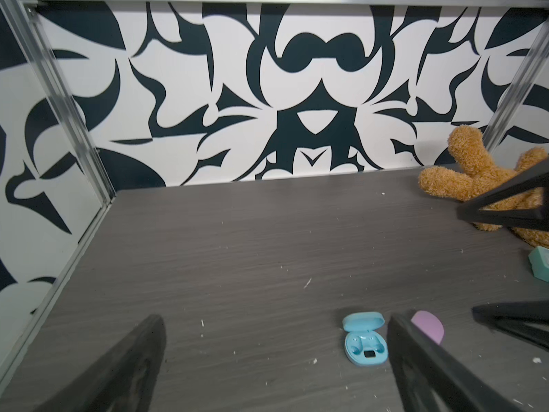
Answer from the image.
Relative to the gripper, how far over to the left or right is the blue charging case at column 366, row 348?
right 0.134 metres
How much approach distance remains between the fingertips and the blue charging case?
0.136 metres
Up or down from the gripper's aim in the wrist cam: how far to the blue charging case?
down 0.234 metres
